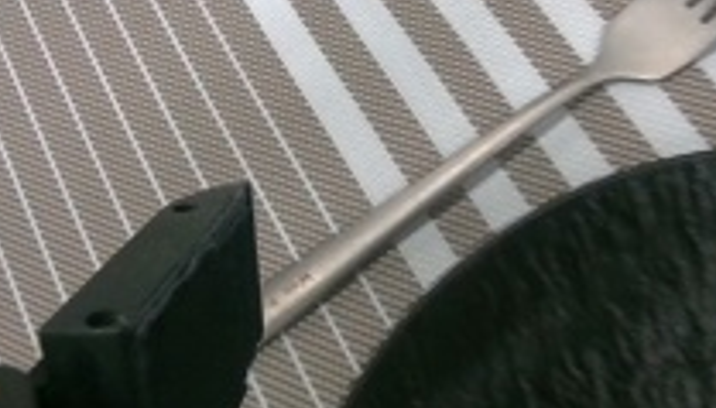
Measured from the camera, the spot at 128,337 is 2.8 inches away.
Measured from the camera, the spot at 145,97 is 9.3 inches away.
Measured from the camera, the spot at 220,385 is 3.5 inches away.
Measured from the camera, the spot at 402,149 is 8.1 inches away.
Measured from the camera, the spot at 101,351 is 2.8 inches away.
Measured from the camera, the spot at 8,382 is 2.8 inches away.
